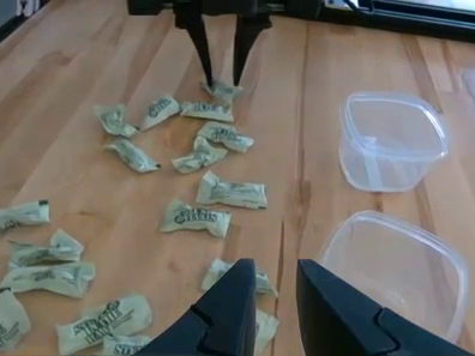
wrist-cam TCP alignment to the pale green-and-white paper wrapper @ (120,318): Left by 9.3 cm / down by 9.7 cm.
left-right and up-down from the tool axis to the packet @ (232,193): Left by 2.4 cm / down by 4.5 cm.
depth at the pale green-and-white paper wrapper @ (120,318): 25.3 cm.
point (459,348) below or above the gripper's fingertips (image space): Below.
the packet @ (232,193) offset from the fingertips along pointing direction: 22.0 cm.
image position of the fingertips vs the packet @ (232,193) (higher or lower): Lower.
